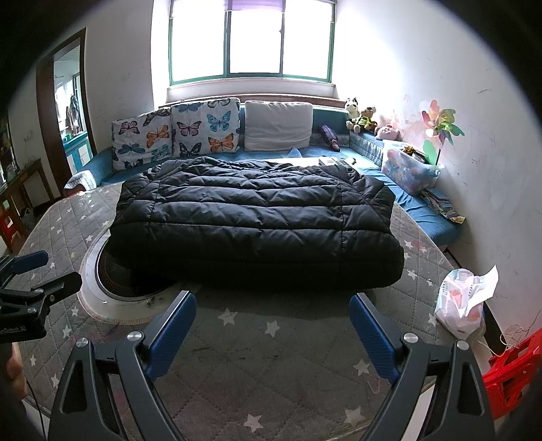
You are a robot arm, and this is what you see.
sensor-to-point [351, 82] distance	1722 mm
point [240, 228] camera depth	238 mm
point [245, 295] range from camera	264 mm
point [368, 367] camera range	182 mm
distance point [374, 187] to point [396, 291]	162 mm
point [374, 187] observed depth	291 mm
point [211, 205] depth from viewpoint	263 mm
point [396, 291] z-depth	259 mm
